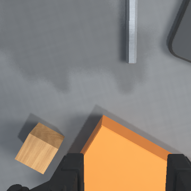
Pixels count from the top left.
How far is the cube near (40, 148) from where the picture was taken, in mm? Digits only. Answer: 208
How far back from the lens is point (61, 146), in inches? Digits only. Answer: 9.2
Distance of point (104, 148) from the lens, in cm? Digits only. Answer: 20.2
